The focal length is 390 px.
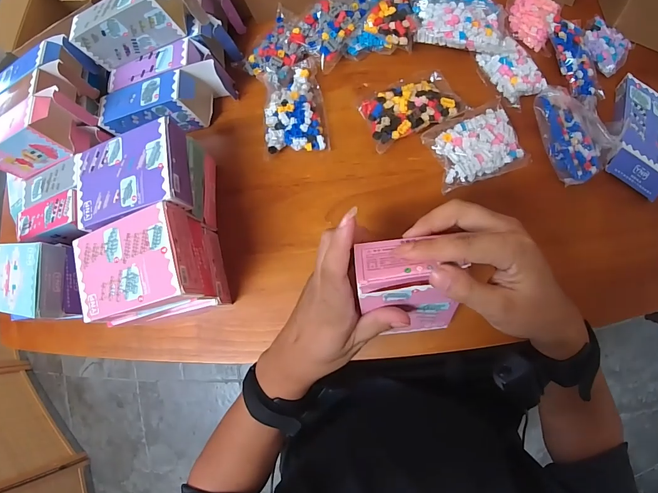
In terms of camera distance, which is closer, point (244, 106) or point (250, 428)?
point (250, 428)

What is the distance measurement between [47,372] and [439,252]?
5.754ft

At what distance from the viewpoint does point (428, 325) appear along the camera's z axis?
1.106 feet

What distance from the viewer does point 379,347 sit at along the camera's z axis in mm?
380

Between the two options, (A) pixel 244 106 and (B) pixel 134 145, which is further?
(A) pixel 244 106

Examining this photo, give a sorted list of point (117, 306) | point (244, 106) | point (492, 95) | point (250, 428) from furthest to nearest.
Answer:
point (244, 106), point (492, 95), point (250, 428), point (117, 306)

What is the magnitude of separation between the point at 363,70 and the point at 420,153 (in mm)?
123

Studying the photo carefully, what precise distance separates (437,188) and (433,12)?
0.657ft

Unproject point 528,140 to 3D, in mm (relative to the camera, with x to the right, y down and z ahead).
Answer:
(220, -113, 368)

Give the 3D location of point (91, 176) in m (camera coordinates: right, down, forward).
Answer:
(-0.224, -0.067, 0.311)

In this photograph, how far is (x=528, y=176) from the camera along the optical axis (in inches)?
14.28

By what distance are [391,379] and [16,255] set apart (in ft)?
1.698

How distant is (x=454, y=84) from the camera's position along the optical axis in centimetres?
39.1

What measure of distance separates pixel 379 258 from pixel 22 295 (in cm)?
36.2

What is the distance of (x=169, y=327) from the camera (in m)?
0.412

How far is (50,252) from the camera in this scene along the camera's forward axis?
0.332 metres

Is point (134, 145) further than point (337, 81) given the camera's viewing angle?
No

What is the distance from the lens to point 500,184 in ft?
1.206

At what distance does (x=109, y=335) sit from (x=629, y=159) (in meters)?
0.656

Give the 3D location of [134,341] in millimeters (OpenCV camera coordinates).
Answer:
(-233, 118, 415)

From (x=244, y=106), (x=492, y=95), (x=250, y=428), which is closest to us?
(x=250, y=428)

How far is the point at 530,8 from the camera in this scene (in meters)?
0.369

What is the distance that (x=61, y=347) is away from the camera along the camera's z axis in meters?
0.429
